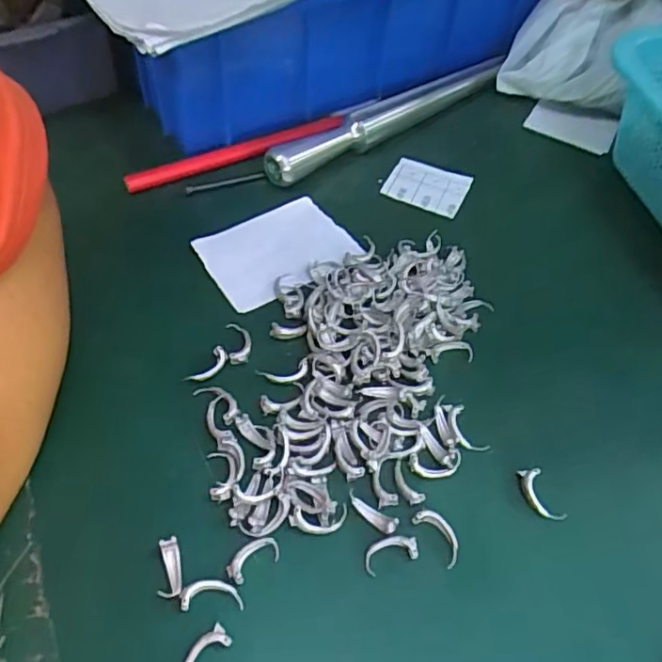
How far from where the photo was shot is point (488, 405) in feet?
0.887

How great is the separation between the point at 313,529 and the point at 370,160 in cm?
22.7

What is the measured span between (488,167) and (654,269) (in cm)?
11.2

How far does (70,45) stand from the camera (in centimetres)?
37.0

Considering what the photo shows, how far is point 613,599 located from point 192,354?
0.658 ft

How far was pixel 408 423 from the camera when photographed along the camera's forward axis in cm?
26.1

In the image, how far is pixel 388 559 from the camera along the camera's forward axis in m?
0.229

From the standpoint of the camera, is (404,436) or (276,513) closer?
(276,513)

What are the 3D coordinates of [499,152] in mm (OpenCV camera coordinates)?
(108, -114, 385)

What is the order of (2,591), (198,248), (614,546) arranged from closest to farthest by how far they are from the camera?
(2,591) → (614,546) → (198,248)

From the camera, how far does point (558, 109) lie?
0.385m

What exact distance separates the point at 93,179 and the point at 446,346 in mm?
219

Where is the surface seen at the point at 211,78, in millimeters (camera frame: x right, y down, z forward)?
(-83, -175, 418)

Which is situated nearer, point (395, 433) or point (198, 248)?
point (395, 433)

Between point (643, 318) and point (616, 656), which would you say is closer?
point (616, 656)

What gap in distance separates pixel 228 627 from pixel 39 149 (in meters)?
0.181

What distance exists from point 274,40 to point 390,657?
1.079 ft

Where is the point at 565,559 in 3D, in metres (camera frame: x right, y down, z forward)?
(0.091, 0.088, 0.234)

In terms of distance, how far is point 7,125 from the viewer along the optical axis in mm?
196

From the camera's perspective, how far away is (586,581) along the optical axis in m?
0.230

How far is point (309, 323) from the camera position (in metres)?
0.283

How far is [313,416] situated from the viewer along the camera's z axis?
10.20 inches

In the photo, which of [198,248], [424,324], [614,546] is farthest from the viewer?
[198,248]
